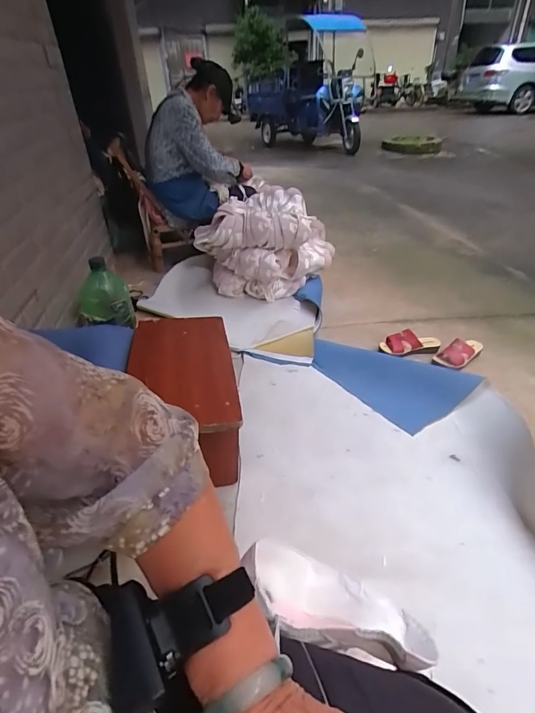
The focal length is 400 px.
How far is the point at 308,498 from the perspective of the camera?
0.928 m

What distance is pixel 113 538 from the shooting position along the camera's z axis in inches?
10.85

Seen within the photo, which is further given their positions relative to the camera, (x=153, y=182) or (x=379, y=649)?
(x=153, y=182)

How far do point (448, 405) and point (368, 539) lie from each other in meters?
0.576

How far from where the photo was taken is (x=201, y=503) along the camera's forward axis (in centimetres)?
28.4

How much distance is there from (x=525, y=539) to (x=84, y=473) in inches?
37.37

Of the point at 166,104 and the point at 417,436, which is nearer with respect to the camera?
the point at 417,436

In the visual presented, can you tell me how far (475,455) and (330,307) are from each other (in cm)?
81.2

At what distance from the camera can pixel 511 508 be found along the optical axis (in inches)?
35.21

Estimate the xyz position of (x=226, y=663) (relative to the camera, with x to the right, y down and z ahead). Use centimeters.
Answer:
(-2.5, 18.7, 24.4)

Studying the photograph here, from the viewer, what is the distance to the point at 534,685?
2.156 feet

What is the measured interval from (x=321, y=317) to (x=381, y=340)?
24.4 cm

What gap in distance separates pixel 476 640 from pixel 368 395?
2.402 feet

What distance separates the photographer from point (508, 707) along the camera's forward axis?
634 mm

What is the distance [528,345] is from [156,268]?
5.599ft

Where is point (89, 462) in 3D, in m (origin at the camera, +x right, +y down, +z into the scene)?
(-0.113, 0.067, 0.253)

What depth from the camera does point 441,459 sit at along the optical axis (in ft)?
3.353

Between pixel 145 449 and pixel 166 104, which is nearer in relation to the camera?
pixel 145 449

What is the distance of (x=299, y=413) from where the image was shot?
1.208 m

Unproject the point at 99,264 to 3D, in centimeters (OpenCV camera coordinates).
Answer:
(-53.1, -29.1, 127.0)

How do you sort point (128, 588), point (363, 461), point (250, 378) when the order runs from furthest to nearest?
point (250, 378), point (363, 461), point (128, 588)

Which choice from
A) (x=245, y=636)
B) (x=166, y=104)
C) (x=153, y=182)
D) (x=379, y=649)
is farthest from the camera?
(x=153, y=182)

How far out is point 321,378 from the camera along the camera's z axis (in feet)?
4.398
